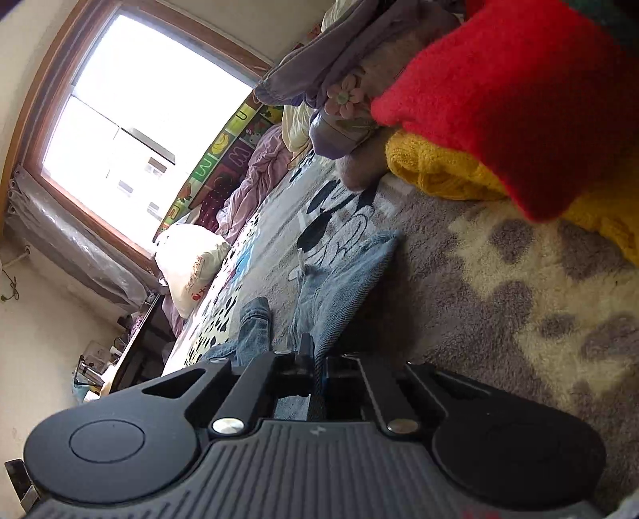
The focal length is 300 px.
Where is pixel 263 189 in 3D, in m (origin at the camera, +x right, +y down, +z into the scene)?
(-0.219, -0.337, 1.208)

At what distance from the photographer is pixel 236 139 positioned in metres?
1.494

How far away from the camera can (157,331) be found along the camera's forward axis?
204.0 cm

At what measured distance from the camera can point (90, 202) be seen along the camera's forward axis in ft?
5.368

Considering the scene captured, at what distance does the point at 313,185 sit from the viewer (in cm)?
52.6

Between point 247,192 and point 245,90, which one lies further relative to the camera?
point 245,90

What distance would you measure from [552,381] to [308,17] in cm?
183.6

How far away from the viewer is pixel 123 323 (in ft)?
6.532

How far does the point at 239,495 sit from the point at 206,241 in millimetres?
1194

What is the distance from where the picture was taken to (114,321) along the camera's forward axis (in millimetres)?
2002

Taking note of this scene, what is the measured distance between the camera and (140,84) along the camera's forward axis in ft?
4.480

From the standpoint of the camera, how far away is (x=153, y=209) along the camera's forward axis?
5.634 feet

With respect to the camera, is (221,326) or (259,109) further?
(259,109)

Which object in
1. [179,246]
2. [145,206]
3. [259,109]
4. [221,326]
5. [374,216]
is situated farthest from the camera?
[145,206]

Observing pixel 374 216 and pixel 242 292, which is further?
pixel 242 292

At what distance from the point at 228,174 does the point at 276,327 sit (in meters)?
1.517

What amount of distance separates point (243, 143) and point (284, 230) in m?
1.244

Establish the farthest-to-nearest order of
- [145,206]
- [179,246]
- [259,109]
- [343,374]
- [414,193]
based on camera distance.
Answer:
[145,206] → [259,109] → [179,246] → [414,193] → [343,374]

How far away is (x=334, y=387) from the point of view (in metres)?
0.092

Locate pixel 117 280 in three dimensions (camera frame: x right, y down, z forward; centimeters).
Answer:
(-134.3, 7.6, 169.3)

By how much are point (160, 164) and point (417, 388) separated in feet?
6.437

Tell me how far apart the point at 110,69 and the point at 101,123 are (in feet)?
1.279

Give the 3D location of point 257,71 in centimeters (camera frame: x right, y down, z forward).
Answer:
(-32.4, -109.4, 136.2)
